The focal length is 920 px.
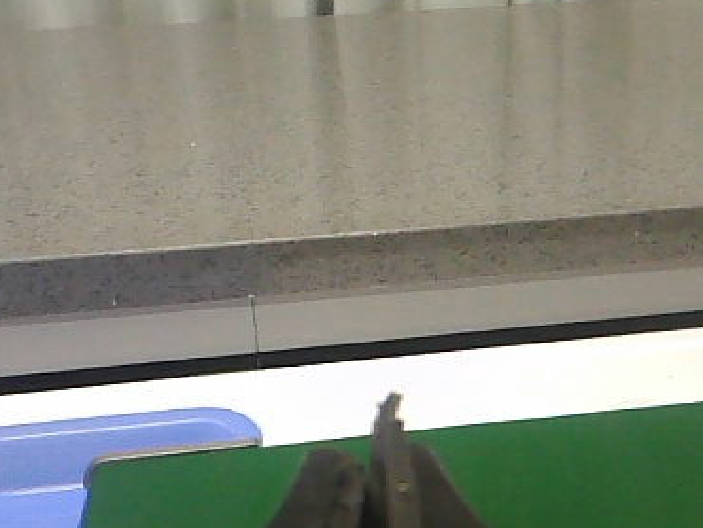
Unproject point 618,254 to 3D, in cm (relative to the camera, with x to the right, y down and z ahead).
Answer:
(17.6, -0.6, 60.9)

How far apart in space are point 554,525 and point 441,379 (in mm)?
222

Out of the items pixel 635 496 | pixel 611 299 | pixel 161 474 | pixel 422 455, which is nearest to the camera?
pixel 422 455

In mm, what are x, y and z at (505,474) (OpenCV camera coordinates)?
(68, 93, 408)

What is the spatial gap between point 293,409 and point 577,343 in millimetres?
202

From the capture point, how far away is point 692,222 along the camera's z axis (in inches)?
23.72

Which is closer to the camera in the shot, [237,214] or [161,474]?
[161,474]

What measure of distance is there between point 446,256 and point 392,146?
15.3cm

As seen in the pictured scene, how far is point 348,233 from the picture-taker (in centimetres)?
57.8

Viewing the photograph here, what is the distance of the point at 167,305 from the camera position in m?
0.588

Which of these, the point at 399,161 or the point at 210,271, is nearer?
the point at 210,271

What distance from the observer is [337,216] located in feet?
1.976

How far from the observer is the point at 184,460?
425 mm

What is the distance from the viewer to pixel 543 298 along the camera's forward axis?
2.052ft

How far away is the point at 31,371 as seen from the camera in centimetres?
60.5

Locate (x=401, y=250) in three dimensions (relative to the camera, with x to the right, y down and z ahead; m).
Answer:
(0.032, -0.008, 0.588)

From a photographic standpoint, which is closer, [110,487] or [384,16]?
[110,487]

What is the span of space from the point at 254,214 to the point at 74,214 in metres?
0.119

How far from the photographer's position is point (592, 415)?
0.443 m

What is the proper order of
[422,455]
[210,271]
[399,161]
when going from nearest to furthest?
[422,455], [210,271], [399,161]

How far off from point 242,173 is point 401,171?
0.377 feet

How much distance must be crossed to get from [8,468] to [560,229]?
1.176 ft

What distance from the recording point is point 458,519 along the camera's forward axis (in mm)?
92
